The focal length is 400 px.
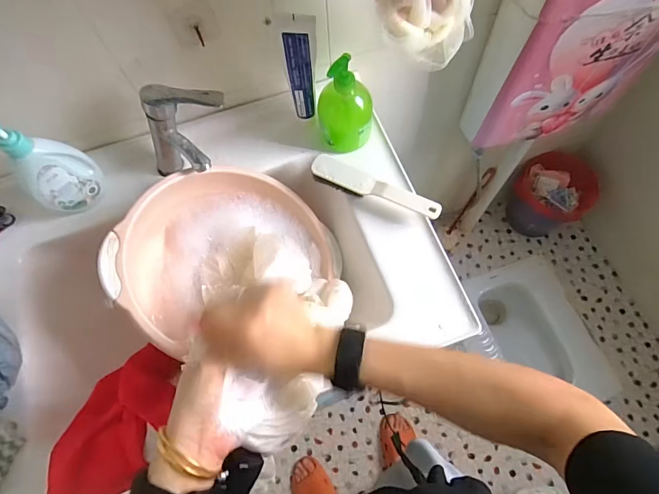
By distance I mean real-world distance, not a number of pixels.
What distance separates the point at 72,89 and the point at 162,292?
1.009 feet

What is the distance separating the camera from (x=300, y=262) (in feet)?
2.060

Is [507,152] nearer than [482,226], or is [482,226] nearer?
[507,152]

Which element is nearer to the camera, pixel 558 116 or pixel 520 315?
pixel 558 116

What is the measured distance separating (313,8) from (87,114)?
354 millimetres

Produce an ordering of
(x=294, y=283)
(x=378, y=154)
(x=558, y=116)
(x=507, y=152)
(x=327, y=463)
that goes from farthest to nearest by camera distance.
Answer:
(x=327, y=463) → (x=507, y=152) → (x=558, y=116) → (x=378, y=154) → (x=294, y=283)

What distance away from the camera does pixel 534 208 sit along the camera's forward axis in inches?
49.87

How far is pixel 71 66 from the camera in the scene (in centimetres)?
52.6

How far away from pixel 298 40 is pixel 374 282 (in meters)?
0.351

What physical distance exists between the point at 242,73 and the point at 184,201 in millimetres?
220

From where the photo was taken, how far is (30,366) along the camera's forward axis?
56.7cm

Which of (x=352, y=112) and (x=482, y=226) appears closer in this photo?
(x=352, y=112)

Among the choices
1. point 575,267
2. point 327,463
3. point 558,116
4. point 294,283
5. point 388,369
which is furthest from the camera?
point 575,267

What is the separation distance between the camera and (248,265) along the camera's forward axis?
25.02 inches

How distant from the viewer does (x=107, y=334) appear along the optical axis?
0.635 metres

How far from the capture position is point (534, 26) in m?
0.598

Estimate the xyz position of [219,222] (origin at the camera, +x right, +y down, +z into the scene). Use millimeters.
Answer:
(-178, -40, 656)

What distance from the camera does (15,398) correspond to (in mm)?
543

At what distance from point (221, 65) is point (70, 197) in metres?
0.291

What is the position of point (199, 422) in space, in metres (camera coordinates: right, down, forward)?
(-0.102, 0.138, 0.319)

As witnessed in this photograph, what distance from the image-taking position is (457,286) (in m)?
0.573

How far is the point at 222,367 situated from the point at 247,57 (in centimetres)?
46.0
